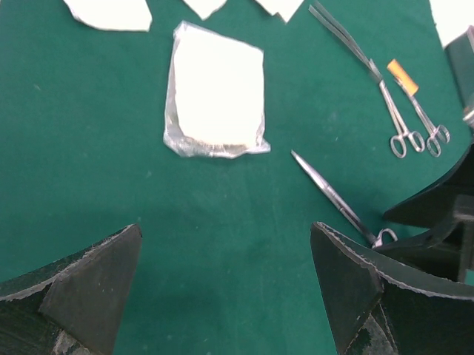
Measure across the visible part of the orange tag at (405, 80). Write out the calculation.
Actual size ~ 5.8 cm
Edge pixels: (390, 62), (415, 92)
Apparent size = sqrt((415 - 390)**2 + (92 - 62)**2) = 39 px
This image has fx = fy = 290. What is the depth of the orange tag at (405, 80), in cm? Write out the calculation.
Depth = focal length * actual size / apparent size = 290 * 5.8 / 39 = 43.1 cm
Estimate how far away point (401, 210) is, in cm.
29.8
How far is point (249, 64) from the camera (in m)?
0.274
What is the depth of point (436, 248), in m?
0.214
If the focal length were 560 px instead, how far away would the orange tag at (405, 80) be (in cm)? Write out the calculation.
Depth = focal length * actual size / apparent size = 560 * 5.8 / 39 = 83.3 cm
